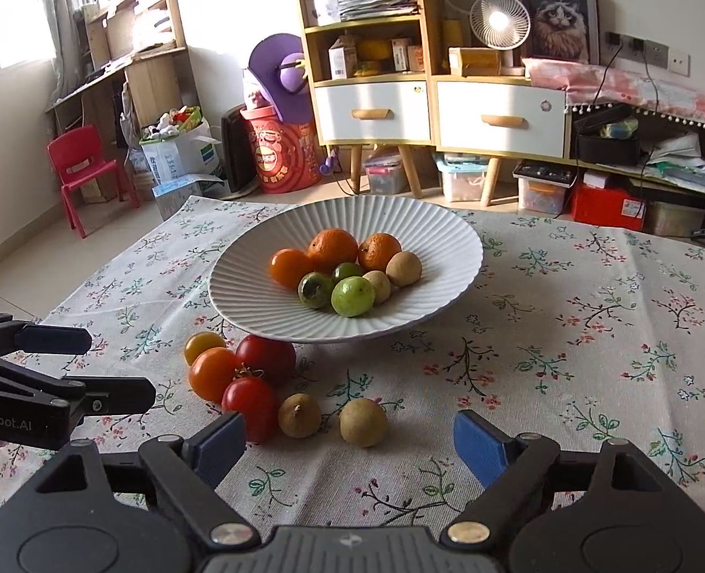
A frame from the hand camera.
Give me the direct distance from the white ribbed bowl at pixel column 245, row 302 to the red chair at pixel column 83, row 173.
1.93 m

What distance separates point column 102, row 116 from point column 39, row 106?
0.58 m

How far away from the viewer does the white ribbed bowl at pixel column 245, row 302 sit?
0.28 m

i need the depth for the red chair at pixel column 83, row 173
1.62 m

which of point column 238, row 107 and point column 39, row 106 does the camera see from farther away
point column 39, row 106

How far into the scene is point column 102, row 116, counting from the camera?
1.70 m

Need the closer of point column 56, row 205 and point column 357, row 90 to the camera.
point column 357, row 90

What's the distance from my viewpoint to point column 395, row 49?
1.12 m

